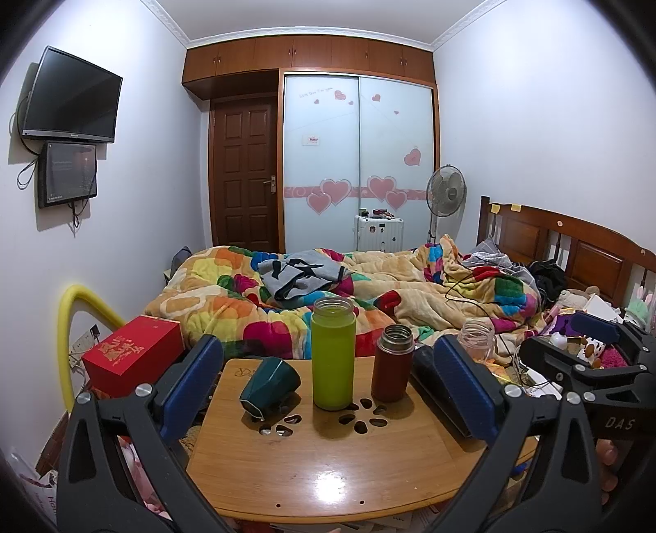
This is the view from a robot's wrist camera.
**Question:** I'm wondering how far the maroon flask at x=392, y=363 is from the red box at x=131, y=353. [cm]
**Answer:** 54 cm

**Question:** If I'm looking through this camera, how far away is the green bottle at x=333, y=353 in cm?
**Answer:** 32 cm

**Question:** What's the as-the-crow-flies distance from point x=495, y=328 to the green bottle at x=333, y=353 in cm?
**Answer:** 73 cm

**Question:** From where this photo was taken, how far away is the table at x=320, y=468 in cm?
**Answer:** 25 cm

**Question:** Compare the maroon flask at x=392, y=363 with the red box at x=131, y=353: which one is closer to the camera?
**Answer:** the maroon flask

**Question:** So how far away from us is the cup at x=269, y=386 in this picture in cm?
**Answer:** 33 cm

